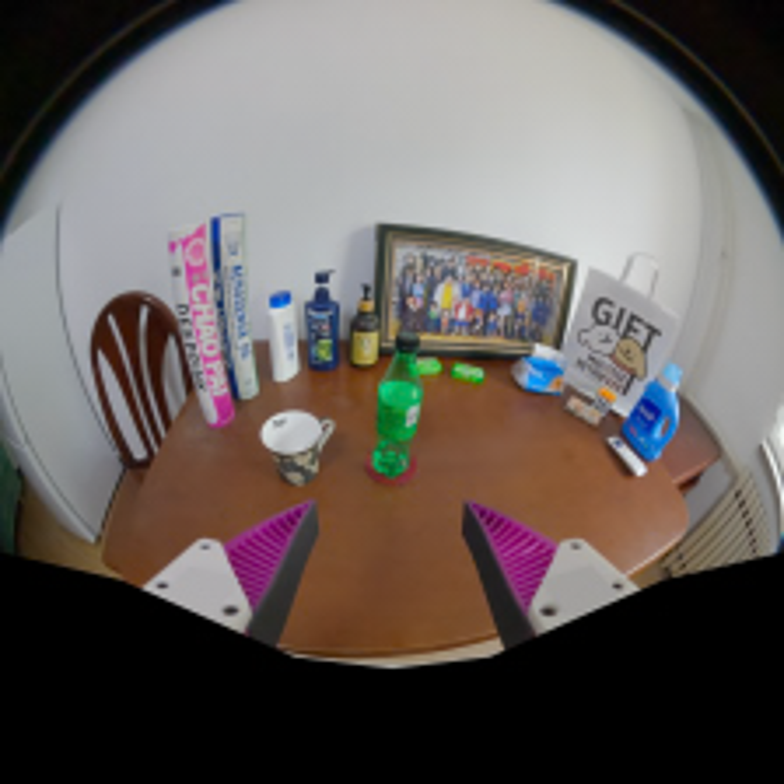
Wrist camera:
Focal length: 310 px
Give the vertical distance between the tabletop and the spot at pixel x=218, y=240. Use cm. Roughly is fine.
35 centimetres
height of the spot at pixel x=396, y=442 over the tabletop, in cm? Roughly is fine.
10 centimetres
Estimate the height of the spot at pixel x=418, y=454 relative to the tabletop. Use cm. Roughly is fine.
0 centimetres
